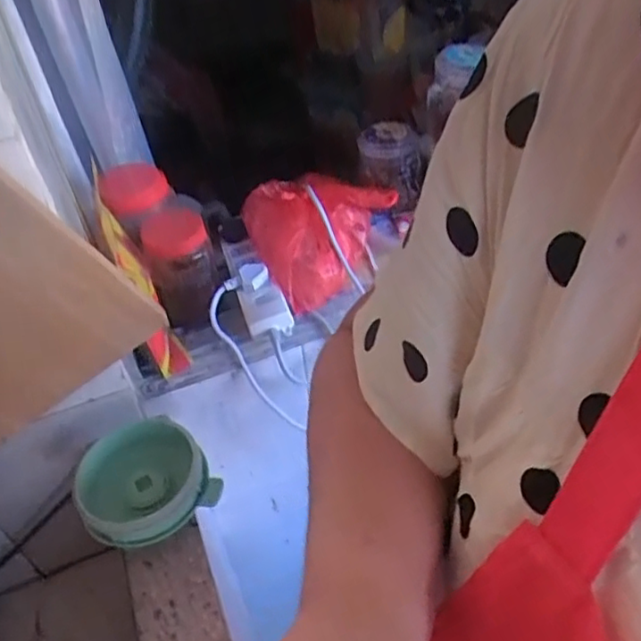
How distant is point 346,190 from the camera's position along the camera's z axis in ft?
2.58

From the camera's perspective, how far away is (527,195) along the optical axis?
0.719 ft

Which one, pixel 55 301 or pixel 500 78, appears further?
pixel 55 301

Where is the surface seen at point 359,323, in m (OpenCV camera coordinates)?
(0.020, 0.002, 0.333)

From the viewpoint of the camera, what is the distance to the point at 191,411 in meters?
0.76

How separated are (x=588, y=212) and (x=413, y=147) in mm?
628

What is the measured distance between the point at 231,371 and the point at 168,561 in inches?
8.83

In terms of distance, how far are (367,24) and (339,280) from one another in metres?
0.67

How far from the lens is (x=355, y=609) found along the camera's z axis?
202 mm

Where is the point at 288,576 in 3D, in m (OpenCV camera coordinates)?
(-0.058, 0.467, 1.153)

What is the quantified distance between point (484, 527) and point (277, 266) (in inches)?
23.52

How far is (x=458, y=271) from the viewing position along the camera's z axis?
0.25 metres

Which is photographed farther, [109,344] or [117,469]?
[117,469]

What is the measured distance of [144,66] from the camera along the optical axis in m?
1.41

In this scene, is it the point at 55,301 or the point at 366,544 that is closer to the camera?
the point at 366,544

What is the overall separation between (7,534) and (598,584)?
2.425 feet

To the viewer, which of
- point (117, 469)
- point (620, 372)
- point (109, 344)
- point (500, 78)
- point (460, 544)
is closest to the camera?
point (620, 372)

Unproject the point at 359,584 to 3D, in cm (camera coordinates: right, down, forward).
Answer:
(1.3, 8.8, 21.0)

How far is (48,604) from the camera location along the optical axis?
0.83 meters

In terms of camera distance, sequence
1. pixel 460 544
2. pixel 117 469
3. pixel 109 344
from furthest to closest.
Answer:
pixel 117 469 → pixel 109 344 → pixel 460 544

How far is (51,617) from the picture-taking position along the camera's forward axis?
2.685 feet

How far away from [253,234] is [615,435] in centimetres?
64.8

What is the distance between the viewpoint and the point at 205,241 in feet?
2.39
